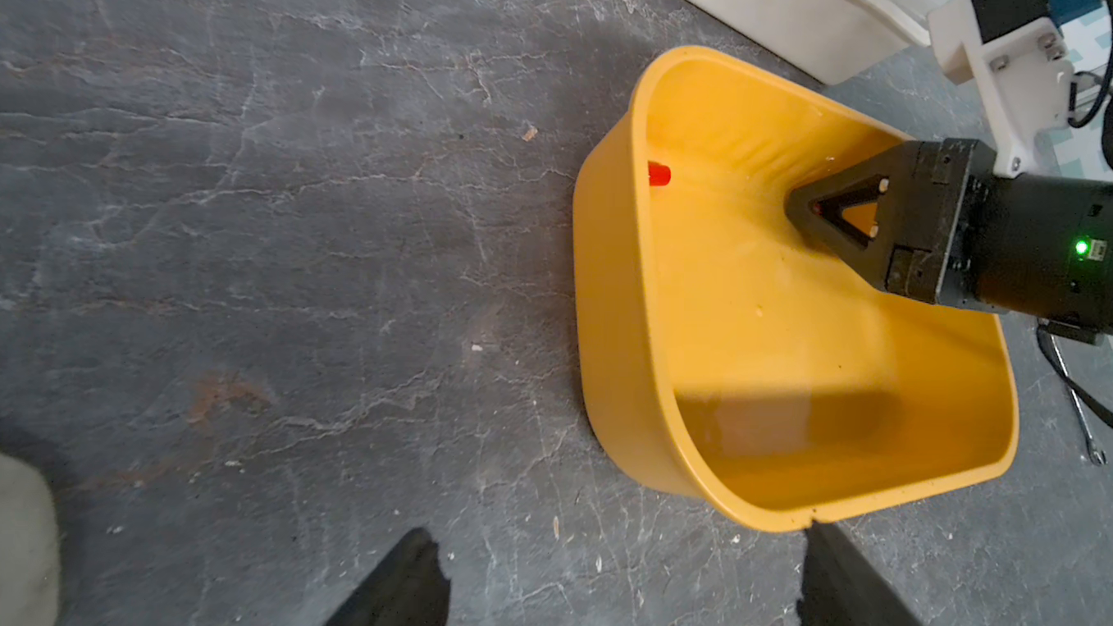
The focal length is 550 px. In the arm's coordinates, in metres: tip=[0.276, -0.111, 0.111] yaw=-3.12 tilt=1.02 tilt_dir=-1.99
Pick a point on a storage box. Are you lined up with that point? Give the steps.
Storage box: pixel (605, 327)
Going straight down, the gripper lands at: (428, 537)
Gap right in the image ≈ 0.043 m
Gap up in the image ≈ 0.062 m
Image right, in the arm's axes = (cos(yaw), sin(yaw)) = (cos(-3.12), sin(-3.12)) = (-1.000, -0.022)
Image up, in the arm's axes = (-sin(yaw), cos(yaw)) = (0.022, -1.000)
Move = gap right · image right + gap up · image up = 0.043 · (-1.000, -0.022) + 0.062 · (0.022, -1.000) = (-0.042, -0.063) m
Target = tip + move = (0.276, -0.111) + (-0.042, -0.063) = (0.234, -0.174) m
Length of the move = √((-0.042)² + (-0.063)²) = 0.076 m
Lined up (within 0.02 m)? 0.076 ≥ 0.02, so no
